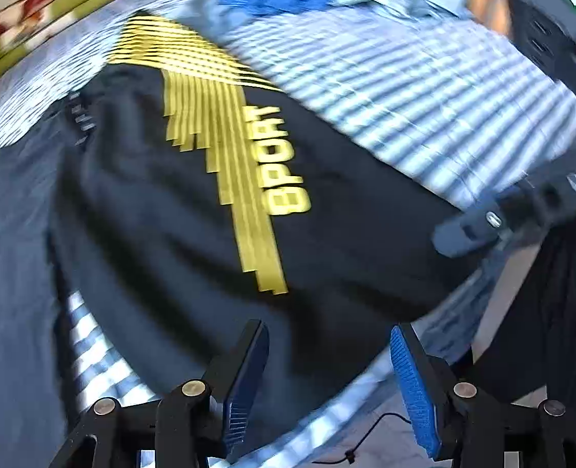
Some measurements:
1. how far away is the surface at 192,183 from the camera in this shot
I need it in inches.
8.6 inches
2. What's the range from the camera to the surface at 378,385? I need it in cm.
13.6 centimetres
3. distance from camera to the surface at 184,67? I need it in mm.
288 millimetres
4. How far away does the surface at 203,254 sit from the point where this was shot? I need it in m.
0.187 metres
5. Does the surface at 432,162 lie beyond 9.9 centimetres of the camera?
yes
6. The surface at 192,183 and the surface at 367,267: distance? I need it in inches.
5.3 inches
